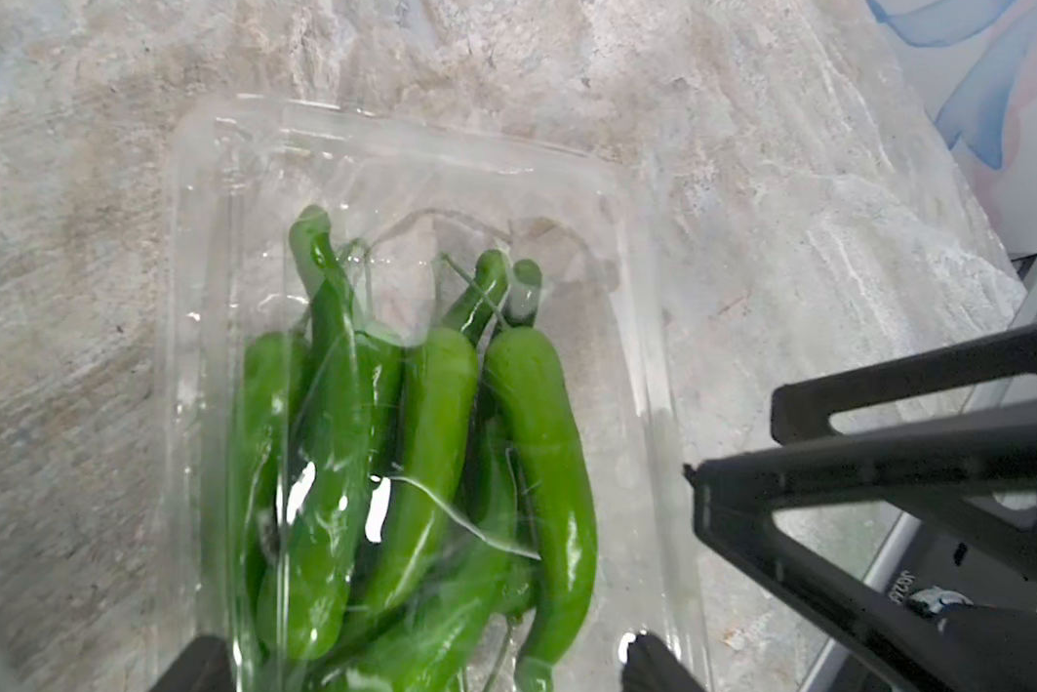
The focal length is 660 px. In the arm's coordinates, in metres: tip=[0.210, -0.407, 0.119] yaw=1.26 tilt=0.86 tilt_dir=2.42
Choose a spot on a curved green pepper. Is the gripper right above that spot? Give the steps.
Curved green pepper: at (524, 371)
Where the gripper would land: (304, 599)
Error right in the image ~ 0.060 m
Error up in the image ~ 0.055 m
Image right, in the arm's axes = (cos(yaw), sin(yaw)) = (cos(1.26), sin(1.26)) = (0.306, 0.952)
Image up, in the arm's axes = (-sin(yaw), cos(yaw)) = (-0.952, 0.306)
Move = error right * image right + error up * image up = 0.060 * (0.306, 0.952) + 0.055 * (-0.952, 0.306) = (-0.034, 0.074) m
Goal = tip + move = (0.210, -0.407) + (-0.034, 0.074) = (0.176, -0.333) m
Distance to move = sqrt((-0.034)**2 + 0.074**2) = 0.081 m
Lined up (within 0.02 m)? 0.081 >= 0.02, so no
